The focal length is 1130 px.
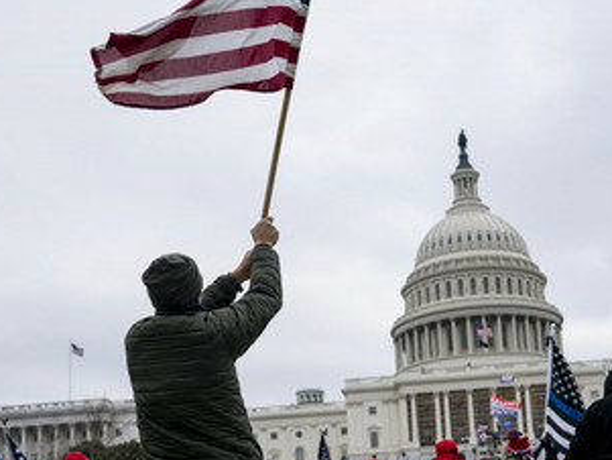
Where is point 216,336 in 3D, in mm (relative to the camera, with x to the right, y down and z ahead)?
(-445, 532, 5625)

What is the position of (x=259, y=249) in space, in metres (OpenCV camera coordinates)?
(-0.25, 0.10, 6.00)

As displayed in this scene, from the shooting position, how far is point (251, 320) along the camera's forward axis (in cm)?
572

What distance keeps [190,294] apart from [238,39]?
82.5 inches

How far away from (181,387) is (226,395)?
0.23m

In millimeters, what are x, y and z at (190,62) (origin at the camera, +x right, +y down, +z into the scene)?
(-738, -1070, 7264)

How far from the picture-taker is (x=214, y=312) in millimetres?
5707

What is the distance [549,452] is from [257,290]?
6.88 m

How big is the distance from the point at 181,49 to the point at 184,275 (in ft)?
6.52

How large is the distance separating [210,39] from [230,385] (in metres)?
2.57

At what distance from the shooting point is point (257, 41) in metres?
7.25

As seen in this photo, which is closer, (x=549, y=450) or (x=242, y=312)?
(x=242, y=312)

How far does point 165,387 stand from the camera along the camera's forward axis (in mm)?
5688

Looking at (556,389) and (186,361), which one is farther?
(556,389)

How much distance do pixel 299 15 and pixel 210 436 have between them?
3079 millimetres

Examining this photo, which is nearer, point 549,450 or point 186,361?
point 186,361

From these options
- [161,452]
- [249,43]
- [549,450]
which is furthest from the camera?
[549,450]

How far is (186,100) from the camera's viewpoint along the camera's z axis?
719 cm

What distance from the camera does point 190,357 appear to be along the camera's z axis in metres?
5.67

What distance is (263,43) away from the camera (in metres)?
7.26

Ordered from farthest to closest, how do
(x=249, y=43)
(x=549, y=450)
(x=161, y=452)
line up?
(x=549, y=450), (x=249, y=43), (x=161, y=452)

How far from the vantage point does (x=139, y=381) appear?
5.84 metres

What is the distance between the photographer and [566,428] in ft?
37.0
